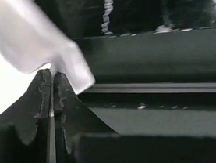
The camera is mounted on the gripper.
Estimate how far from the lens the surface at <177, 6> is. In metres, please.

0.134 m

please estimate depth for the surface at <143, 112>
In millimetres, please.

171 mm

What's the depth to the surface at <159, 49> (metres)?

0.150 m

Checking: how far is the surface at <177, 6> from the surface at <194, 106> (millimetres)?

55 mm

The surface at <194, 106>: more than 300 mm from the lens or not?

no

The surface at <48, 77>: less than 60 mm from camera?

no

